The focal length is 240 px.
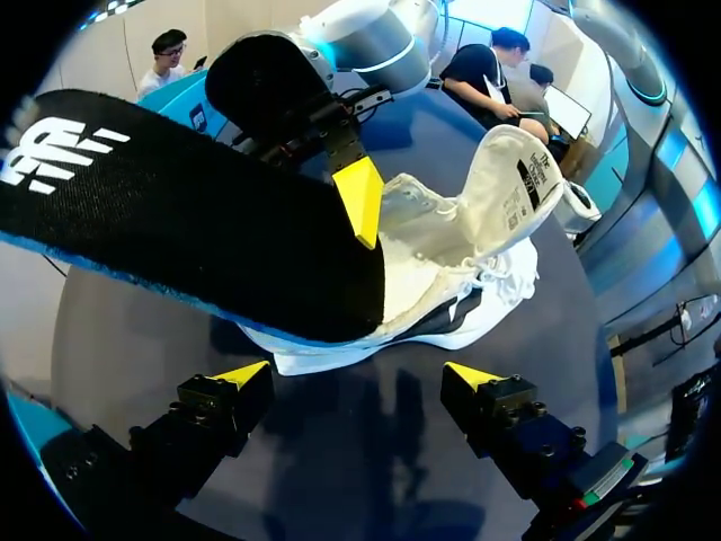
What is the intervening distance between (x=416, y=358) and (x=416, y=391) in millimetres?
30

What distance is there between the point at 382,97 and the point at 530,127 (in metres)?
1.07

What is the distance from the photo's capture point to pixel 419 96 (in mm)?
542

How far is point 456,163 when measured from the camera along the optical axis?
35.8 cm

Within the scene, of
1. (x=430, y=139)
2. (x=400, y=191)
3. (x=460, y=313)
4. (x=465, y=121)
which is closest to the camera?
(x=400, y=191)

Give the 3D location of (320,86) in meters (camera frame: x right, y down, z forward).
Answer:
(-0.025, -0.127, 0.120)

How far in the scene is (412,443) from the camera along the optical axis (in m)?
0.16

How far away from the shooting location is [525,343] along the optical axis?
21.1cm

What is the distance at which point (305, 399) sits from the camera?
6.93 inches

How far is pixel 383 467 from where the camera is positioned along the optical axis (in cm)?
15.1

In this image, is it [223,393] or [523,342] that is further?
[523,342]

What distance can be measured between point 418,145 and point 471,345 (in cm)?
34.4

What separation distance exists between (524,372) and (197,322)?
13.54 inches

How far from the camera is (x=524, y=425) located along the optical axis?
0.05m

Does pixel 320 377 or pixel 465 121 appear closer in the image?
pixel 320 377

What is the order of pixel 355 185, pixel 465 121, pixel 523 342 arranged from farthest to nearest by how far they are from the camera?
pixel 465 121
pixel 523 342
pixel 355 185

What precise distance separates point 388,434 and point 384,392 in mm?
38

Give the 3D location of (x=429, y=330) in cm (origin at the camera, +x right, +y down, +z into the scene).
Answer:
(5.1, 3.9, 16.1)

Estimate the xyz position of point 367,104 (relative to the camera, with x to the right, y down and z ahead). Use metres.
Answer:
(0.006, -0.116, 0.130)

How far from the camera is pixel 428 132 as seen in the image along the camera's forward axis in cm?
41.0

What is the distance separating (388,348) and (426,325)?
0.06 meters

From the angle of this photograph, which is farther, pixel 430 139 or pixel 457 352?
pixel 430 139

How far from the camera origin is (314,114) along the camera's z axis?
124mm
